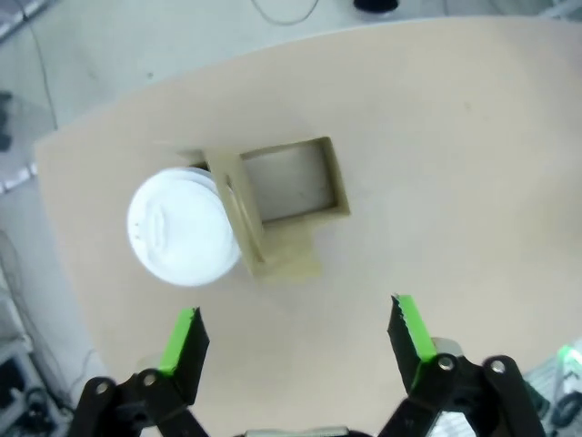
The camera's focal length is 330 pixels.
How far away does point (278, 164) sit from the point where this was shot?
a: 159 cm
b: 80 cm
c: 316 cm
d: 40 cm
d
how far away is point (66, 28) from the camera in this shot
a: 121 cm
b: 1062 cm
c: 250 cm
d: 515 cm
a
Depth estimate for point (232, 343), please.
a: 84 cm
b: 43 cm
b
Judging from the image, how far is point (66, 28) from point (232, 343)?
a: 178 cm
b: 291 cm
a
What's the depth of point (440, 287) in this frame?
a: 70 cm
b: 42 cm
b
